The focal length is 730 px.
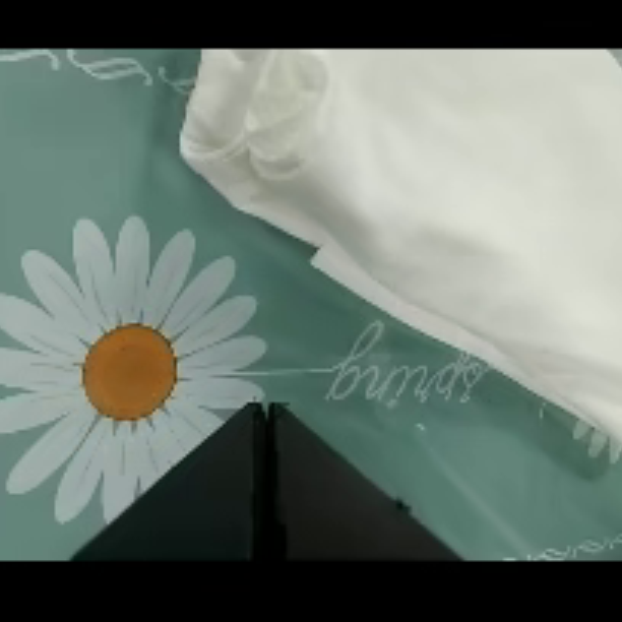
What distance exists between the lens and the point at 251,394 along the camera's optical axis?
1.032 ft

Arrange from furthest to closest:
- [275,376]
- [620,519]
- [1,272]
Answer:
[620,519] > [275,376] > [1,272]

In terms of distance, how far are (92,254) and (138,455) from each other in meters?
0.082

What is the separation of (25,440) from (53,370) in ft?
0.090

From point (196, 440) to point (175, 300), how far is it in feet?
0.196

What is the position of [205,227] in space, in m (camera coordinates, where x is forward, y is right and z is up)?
(0.295, -0.042, 0.034)

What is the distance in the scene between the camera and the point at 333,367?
337 millimetres

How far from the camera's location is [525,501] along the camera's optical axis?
16.56 inches

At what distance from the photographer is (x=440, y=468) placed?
15.02 inches

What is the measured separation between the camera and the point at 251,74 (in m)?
0.278

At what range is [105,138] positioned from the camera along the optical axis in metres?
0.269

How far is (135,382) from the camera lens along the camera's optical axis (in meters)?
0.285

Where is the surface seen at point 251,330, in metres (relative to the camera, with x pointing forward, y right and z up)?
(0.311, -0.025, -0.008)

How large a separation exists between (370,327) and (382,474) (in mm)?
74

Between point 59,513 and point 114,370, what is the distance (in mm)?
58

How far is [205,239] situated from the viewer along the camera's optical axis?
0.970 feet

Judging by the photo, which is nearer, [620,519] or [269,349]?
[269,349]

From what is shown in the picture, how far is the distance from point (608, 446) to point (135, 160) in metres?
0.336

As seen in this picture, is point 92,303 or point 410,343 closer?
point 92,303

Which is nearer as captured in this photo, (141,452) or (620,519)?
(141,452)

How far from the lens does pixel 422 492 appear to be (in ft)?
1.237

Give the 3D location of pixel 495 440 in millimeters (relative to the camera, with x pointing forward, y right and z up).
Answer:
(401, 100, -70)

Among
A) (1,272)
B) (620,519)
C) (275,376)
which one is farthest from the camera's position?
(620,519)
